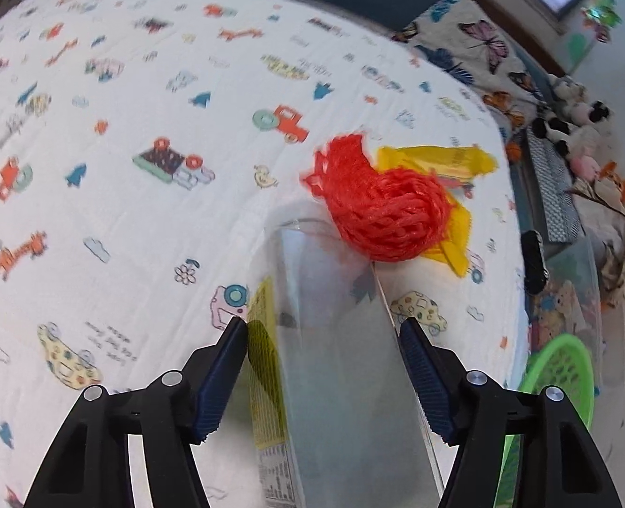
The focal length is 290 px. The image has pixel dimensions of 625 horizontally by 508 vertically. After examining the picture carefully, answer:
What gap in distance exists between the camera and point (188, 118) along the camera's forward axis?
0.601 ft

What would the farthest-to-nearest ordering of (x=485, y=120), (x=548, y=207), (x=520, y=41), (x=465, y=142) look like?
(x=520, y=41) > (x=548, y=207) > (x=485, y=120) > (x=465, y=142)

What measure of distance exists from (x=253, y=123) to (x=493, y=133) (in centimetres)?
33.3

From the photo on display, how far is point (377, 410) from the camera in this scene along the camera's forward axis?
3.70 inches

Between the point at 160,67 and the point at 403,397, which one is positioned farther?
the point at 160,67

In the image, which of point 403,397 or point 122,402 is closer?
point 122,402

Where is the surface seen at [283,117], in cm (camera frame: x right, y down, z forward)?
(-2.4, -10.7, 21.0)

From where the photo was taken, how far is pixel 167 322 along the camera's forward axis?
0.454 ft

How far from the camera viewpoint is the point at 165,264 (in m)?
0.148

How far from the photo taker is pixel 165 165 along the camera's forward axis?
0.166 meters

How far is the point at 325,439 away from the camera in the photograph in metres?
0.084

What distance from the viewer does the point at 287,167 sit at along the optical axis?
0.194 m

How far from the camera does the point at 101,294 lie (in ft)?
0.425

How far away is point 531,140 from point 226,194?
48.06 inches

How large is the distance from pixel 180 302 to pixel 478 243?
9.52 inches

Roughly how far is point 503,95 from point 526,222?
468 mm

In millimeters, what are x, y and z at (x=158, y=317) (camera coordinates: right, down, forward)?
(-83, 34, 138)

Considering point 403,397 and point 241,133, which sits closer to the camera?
point 403,397

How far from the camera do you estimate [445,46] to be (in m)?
0.708

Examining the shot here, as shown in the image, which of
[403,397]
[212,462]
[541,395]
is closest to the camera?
[541,395]

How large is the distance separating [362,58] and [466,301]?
0.944 feet

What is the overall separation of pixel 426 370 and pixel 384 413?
0.082ft

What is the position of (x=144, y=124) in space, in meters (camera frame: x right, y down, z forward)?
(-0.123, -0.093, 0.170)
